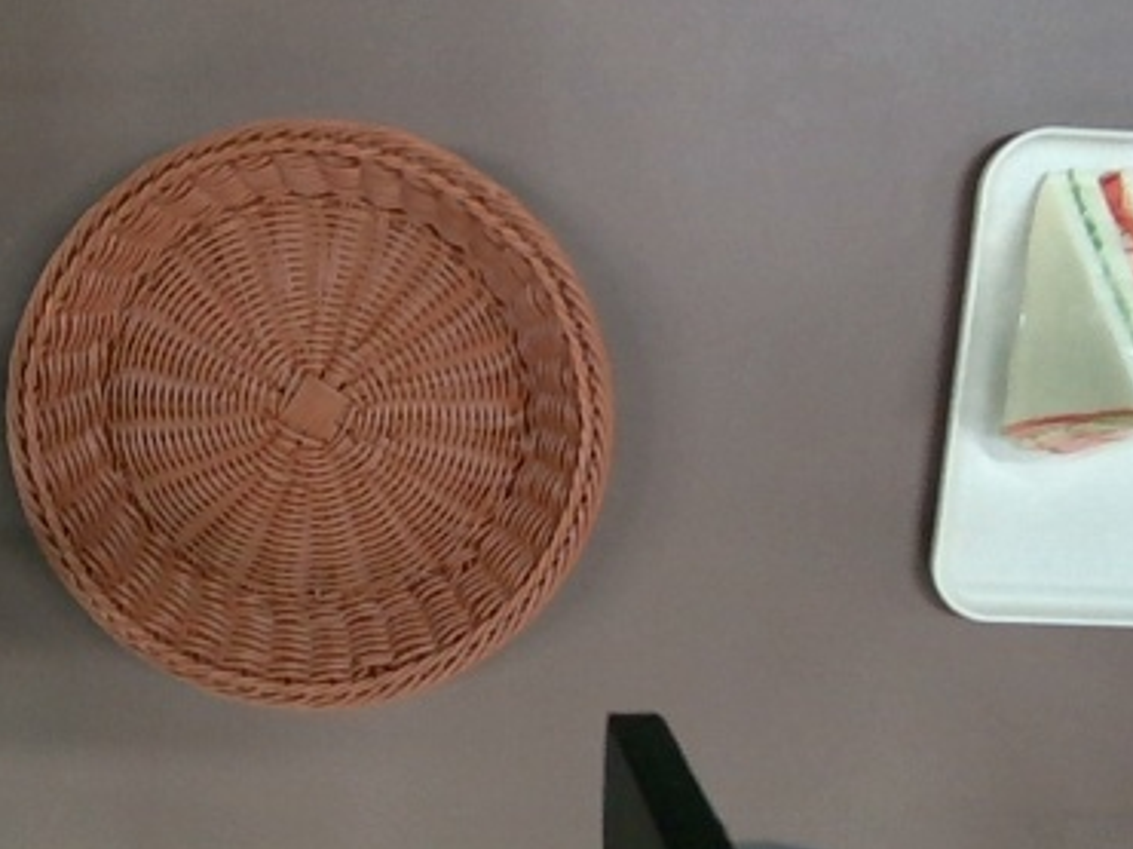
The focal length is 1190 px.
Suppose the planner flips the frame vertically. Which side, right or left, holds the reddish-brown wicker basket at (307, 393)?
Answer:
Left.
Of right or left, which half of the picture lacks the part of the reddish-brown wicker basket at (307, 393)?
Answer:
Right.
